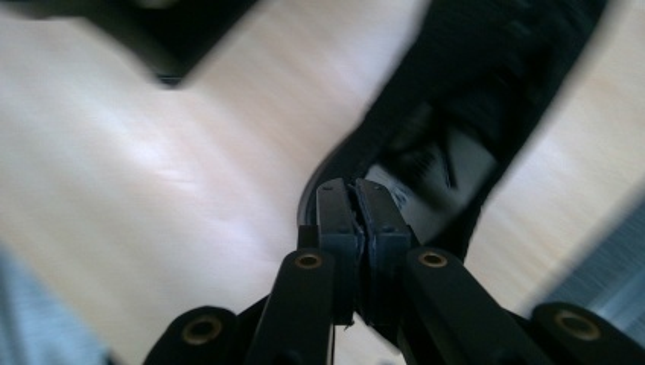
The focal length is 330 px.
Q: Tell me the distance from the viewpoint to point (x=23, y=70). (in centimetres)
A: Approx. 21.7 cm
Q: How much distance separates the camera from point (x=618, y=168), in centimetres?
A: Approx. 21.6 cm
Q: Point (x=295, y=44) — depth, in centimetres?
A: Approx. 21.7 cm
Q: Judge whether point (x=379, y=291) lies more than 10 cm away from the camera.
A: Nope
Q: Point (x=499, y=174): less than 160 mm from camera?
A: Nope
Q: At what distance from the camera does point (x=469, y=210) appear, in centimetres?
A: Approx. 21.4 cm
